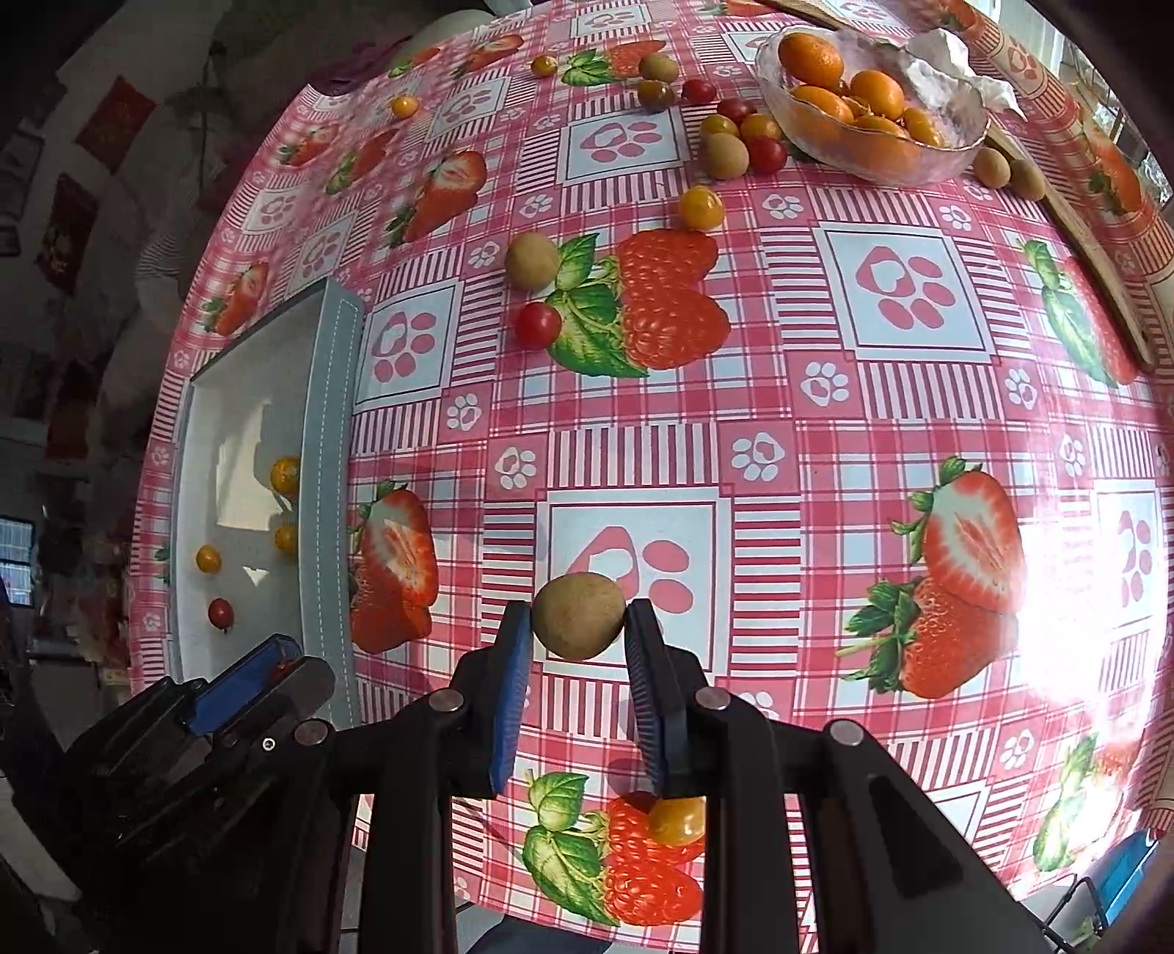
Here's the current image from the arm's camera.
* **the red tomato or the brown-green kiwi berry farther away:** red tomato
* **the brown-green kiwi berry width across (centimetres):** 2.4
